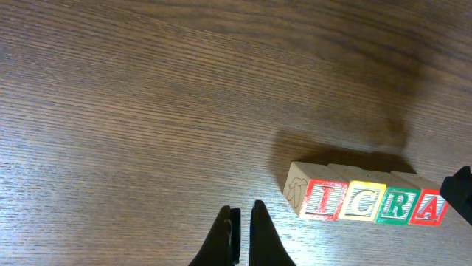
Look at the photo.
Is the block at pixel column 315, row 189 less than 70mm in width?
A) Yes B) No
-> A
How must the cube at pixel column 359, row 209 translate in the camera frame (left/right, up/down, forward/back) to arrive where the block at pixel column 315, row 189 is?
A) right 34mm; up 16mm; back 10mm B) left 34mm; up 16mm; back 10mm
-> B
